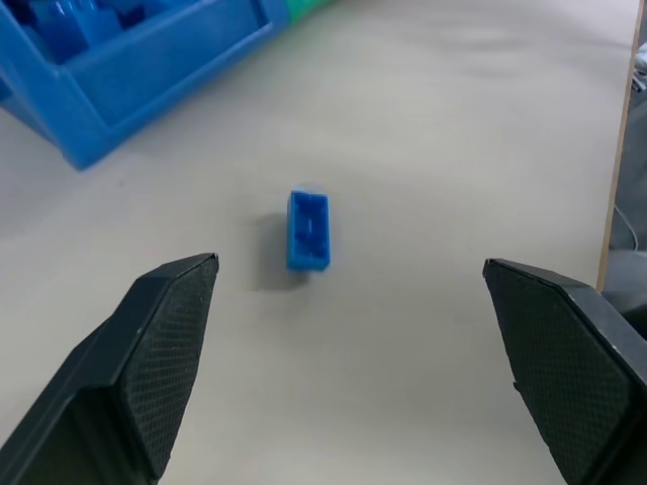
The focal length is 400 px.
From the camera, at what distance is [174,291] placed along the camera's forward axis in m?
0.073

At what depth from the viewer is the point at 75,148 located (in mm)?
141

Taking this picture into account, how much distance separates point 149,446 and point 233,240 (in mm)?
113

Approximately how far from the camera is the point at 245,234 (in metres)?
0.173

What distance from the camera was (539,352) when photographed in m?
0.076

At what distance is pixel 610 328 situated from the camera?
64 millimetres

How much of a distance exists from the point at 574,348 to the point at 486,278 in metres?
0.038

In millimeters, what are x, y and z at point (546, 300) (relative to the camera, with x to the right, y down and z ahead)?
(43, 11, 76)

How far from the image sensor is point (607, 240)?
0.231 metres

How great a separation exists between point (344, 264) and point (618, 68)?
323mm

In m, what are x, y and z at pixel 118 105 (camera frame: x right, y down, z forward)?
(-0.073, -0.050, 0.142)

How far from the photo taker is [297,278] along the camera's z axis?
0.169 meters

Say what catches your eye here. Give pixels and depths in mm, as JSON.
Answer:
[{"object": "blue block", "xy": [308, 230], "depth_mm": 168}]

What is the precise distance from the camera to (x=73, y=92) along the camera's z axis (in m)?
0.130

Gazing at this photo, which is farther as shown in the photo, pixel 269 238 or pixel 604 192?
pixel 604 192

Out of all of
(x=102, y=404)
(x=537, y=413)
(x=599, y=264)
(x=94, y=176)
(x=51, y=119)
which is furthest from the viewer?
(x=599, y=264)

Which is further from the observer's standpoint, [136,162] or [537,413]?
[136,162]

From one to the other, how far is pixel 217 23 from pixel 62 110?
68 mm
